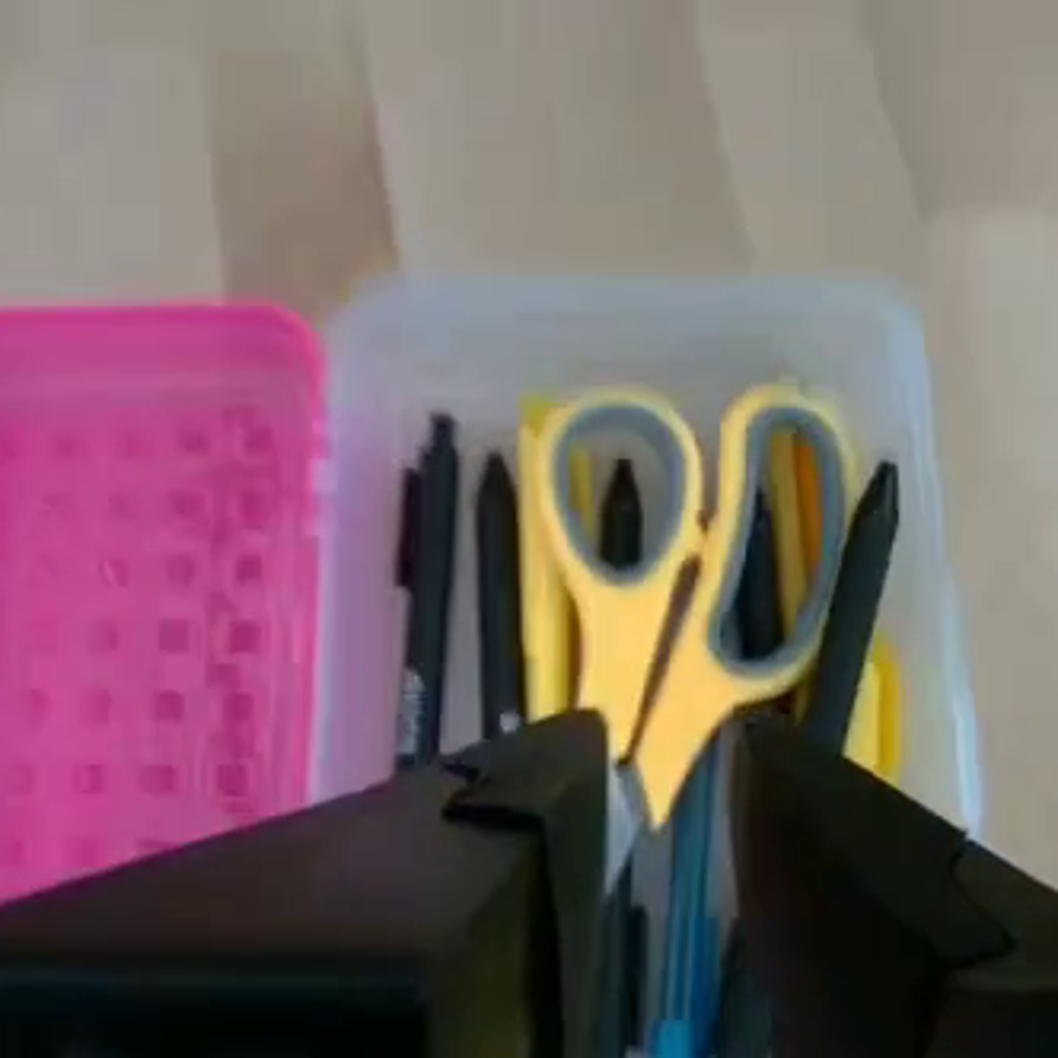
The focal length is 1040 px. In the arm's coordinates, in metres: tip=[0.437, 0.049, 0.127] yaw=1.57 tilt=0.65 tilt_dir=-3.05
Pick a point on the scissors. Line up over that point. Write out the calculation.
Scissors: pixel (670, 673)
Spot straight below the gripper: (667, 829)
Error right in the image ≈ 0.002 m
Error up in the image ≈ 0.032 m
Image right, in the arm's axes = (cos(yaw), sin(yaw)) = (cos(1.57), sin(1.57)) = (0.001, 1.000)
Image up, in the arm's axes = (-sin(yaw), cos(yaw)) = (-1.000, 0.001)
Move = error right × image right + error up × image up = 0.002 × (0.001, 1.000) + 0.032 × (-1.000, 0.001) = (-0.032, 0.002) m
New position = tip + move = (0.437, 0.049) + (-0.032, 0.002) = (0.405, 0.051) m
Distance to move = √((-0.032)² + 0.002²) = 0.032 m
Lined up to begin with (within 0.02 m)? 0.032 ≥ 0.02, so no
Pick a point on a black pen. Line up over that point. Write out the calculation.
Black pen: pixel (434, 479)
Spot straight below the gripper: (667, 829)
Error right in the image ≈ -0.051 m
Error up in the image ≈ 0.080 m
Image right, in the arm's axes = (cos(yaw), sin(yaw)) = (cos(1.57), sin(1.57)) = (0.001, 1.000)
Image up, in the arm's axes = (-sin(yaw), cos(yaw)) = (-1.000, 0.001)
Move = error right × image right + error up × image up = -0.051 × (0.001, 1.000) + 0.080 × (-1.000, 0.001) = (-0.080, -0.051) m
New position = tip + move = (0.437, 0.049) + (-0.080, -0.051) = (0.357, -0.002) m
Distance to move = √((-0.080)² + (-0.051)²) = 0.095 m
Lined up to begin with (within 0.02 m)? 0.095 ≥ 0.02, so no
